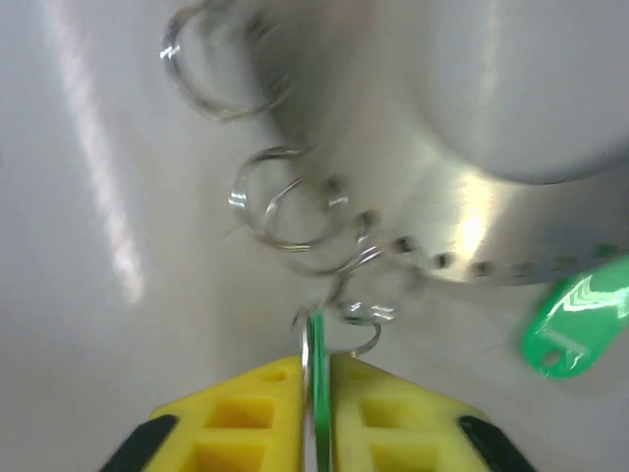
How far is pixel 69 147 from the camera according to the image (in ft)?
0.26

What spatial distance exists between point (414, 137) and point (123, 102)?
0.06 meters

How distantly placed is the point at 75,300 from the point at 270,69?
0.232ft

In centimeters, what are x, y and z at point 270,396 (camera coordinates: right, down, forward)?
(-0.8, 3.0, 7.1)

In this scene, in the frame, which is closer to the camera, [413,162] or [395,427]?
[395,427]

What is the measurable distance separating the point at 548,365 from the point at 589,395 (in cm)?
2.9

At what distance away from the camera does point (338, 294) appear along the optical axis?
0.331 ft

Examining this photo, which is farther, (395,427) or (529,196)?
(529,196)

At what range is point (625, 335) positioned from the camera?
0.12 metres

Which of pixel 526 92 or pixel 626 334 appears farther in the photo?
pixel 626 334

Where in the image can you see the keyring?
(374, 312)

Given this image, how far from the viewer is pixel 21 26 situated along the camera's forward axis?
0.234 feet

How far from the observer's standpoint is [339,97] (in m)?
0.08

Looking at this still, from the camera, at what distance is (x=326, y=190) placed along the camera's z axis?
9.1cm

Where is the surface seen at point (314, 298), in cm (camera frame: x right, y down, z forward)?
(0.1, 1.6, 10.1)

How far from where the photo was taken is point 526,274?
0.348ft

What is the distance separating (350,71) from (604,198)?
0.250 ft

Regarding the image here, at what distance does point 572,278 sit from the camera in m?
0.11
